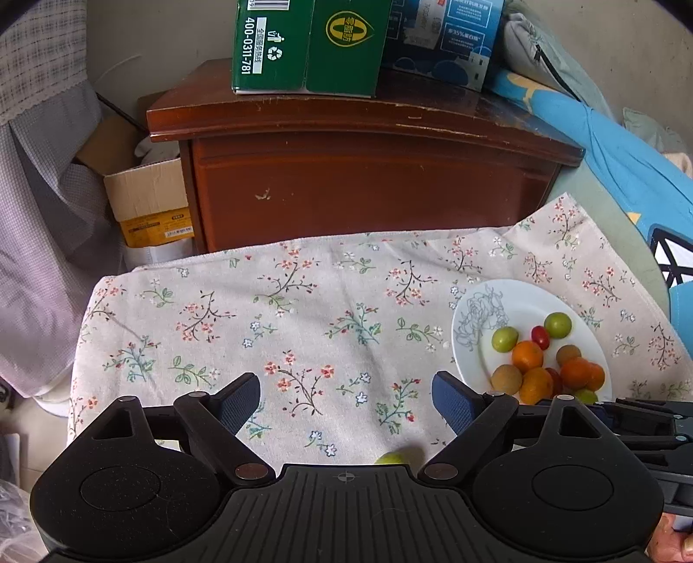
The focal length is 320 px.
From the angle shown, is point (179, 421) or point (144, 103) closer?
point (179, 421)

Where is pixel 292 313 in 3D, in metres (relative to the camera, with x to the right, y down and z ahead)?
(-0.050, 0.012, 0.287)

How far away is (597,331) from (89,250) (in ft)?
2.32

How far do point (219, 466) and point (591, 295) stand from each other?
1.460 feet

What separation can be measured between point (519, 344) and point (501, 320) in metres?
0.05

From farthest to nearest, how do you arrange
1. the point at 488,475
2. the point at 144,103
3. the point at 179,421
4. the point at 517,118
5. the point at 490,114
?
the point at 144,103, the point at 517,118, the point at 490,114, the point at 179,421, the point at 488,475

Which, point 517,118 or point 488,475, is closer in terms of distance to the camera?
point 488,475

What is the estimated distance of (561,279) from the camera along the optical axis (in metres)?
0.37

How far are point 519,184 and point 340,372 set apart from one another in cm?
32.1

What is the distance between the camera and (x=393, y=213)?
0.35 m

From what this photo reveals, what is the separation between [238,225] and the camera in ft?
1.00

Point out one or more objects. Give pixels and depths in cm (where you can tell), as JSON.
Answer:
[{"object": "plate", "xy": [472, 347], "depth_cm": 27.9}, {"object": "brown wooden cabinet", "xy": [368, 186], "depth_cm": 31.3}, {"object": "green fruit", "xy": [392, 458]}, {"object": "floral cloth", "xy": [303, 303], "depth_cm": 29.7}, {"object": "green carton", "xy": [303, 43], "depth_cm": 18.3}, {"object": "cardboard box", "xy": [147, 204], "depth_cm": 36.5}]

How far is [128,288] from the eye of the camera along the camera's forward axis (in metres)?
0.27

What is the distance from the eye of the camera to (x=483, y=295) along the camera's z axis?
32.3 centimetres

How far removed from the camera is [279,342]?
27.1cm

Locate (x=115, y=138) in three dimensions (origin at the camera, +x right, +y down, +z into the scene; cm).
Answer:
(-39.3, -27.3, 39.4)

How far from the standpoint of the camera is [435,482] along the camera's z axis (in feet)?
0.19

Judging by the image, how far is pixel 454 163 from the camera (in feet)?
1.02
